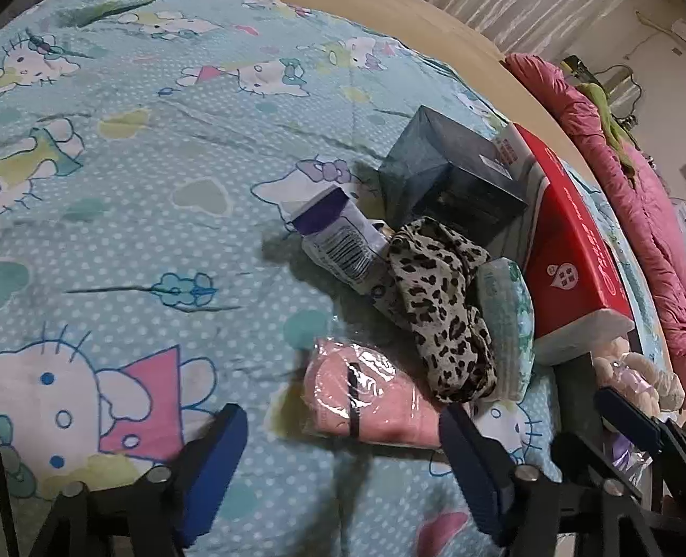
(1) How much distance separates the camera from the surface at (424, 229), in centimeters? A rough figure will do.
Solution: 17 cm
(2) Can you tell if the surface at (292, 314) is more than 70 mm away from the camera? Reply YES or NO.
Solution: YES
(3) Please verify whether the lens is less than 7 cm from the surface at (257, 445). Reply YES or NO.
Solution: NO
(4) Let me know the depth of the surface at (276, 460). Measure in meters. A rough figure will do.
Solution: 0.11 m
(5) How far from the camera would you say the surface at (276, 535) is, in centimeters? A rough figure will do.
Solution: 10 cm
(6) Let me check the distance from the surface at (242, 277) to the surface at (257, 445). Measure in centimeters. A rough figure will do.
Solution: 7 cm
